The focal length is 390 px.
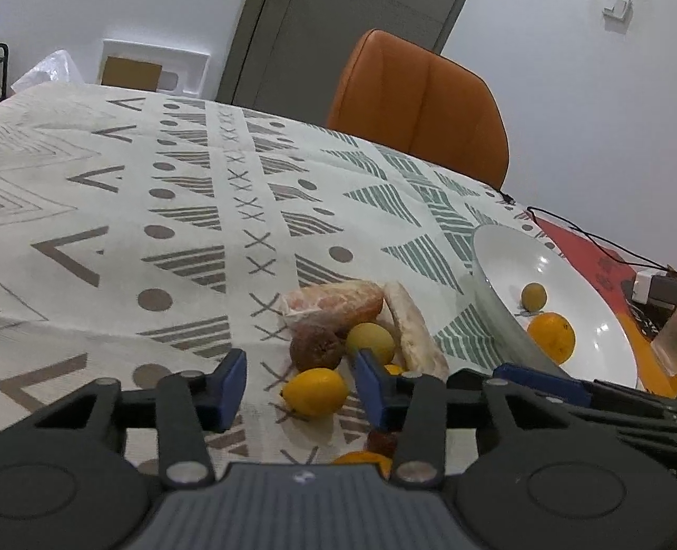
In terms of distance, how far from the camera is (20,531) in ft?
0.11

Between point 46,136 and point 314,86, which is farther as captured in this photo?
point 314,86

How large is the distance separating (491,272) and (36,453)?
13.69 inches

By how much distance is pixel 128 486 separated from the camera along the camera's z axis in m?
0.05

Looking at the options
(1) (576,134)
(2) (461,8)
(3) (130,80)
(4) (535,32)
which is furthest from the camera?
(2) (461,8)

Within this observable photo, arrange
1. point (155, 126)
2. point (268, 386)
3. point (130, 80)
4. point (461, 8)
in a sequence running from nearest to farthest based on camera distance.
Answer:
point (268, 386), point (155, 126), point (130, 80), point (461, 8)

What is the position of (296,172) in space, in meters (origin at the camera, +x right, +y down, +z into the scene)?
(-0.037, -0.092, 0.343)

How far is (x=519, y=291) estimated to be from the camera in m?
0.34

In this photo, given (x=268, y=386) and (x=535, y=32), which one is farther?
(x=535, y=32)

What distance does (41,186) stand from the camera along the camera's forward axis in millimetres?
202

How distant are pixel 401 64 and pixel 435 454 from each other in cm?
76.9

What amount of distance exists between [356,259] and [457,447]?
0.14 meters

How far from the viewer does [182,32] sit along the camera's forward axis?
1.23m

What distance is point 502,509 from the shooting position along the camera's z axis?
4.9 centimetres

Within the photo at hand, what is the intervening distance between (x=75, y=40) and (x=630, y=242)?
198.9 cm

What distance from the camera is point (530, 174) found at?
43.59 inches

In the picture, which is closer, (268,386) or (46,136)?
(268,386)

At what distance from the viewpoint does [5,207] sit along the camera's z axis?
0.17m

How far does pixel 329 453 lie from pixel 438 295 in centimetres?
16.0

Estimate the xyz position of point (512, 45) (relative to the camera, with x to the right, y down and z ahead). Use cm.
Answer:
(65.7, -82.1, 114.8)

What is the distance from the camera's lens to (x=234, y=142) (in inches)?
13.71

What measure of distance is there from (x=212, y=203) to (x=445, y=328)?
0.599 ft

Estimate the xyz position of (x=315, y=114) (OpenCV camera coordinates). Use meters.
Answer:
(-0.093, -0.700, 1.612)
